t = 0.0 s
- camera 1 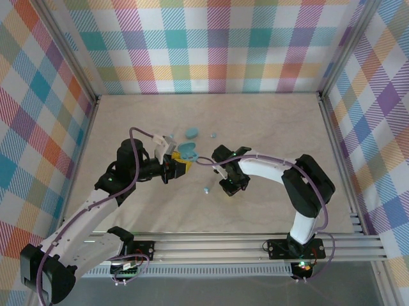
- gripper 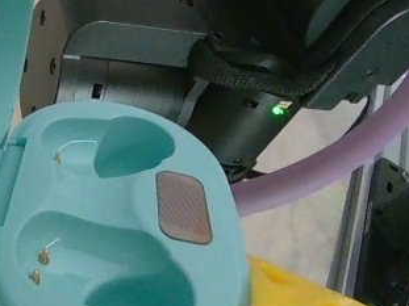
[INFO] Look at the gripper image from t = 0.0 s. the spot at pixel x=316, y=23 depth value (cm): 18.2
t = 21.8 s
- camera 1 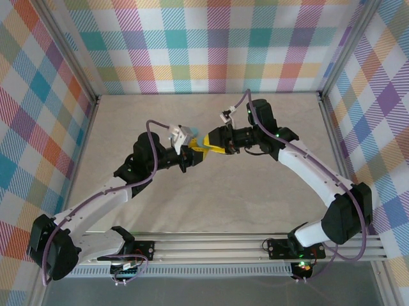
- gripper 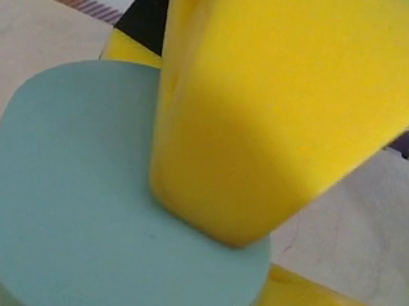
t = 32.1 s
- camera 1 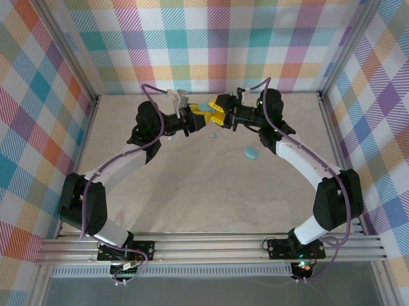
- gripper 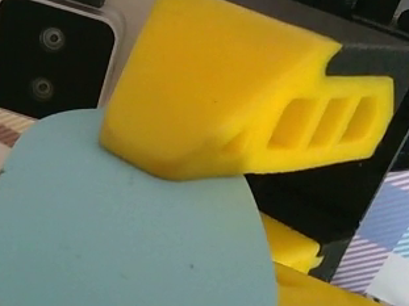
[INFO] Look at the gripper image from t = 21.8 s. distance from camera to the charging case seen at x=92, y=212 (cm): 6.5
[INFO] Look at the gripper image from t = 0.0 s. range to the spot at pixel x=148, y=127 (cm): 9.9
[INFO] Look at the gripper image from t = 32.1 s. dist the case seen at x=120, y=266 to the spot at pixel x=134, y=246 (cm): 0.4
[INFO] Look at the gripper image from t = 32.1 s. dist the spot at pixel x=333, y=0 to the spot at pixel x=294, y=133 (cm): 6.1
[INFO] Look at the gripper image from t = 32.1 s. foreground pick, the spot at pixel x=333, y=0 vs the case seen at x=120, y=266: case seen at x=120, y=266
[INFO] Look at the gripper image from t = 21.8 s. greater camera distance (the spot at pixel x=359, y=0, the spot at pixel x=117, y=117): spot at pixel x=117, y=117
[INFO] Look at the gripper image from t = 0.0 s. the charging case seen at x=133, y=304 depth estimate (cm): 7.7
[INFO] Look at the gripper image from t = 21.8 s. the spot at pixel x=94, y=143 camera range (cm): 7.4
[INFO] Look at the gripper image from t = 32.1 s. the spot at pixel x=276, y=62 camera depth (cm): 8.4
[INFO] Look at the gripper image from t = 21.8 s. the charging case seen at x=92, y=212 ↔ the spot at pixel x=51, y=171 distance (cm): 0.8
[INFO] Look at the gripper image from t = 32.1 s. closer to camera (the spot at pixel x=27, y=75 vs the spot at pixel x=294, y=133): spot at pixel x=294, y=133
